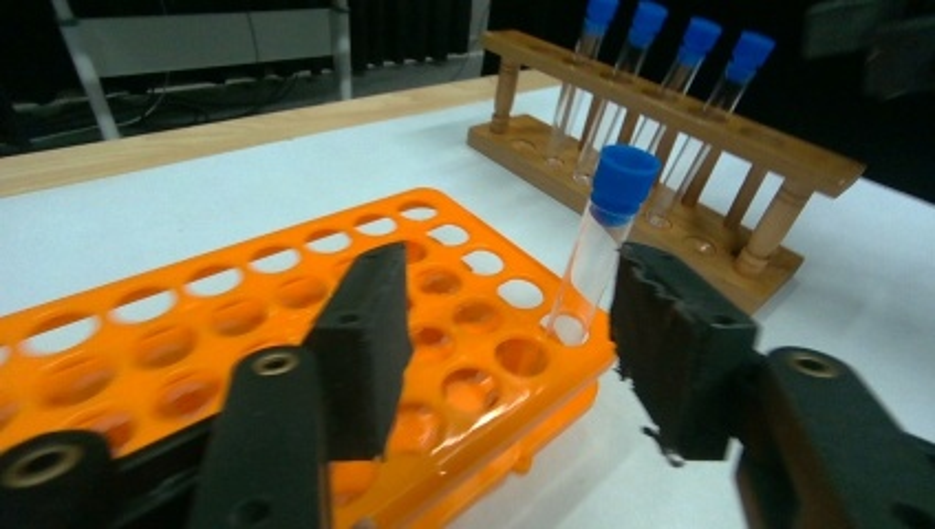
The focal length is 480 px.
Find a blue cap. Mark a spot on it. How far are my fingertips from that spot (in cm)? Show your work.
Where the fingertips would meet: at (508, 297), depth ~ 11.4 cm
Blue cap: at (627, 168), depth ~ 12.4 cm
Forward = object depth - fingertip depth = 12.4 - 11.4 = 1.0 cm
Right of the fingertips ~ 3.2 cm
Down from the fingertips ~ -3.3 cm
Distance = sqrt(forward**2 + right**2 + down**2) = sqrt(1.0**2 + 3.2**2 + (-3.3)**2) = 4.7 cm
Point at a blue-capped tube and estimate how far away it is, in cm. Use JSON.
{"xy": [589, 45], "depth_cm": 29.3}
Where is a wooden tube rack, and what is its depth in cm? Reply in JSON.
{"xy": [742, 258], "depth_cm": 26.5}
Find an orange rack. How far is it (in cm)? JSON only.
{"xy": [122, 355], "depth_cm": 14.1}
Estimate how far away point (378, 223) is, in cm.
24.0
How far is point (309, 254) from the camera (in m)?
0.19
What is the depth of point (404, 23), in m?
2.26
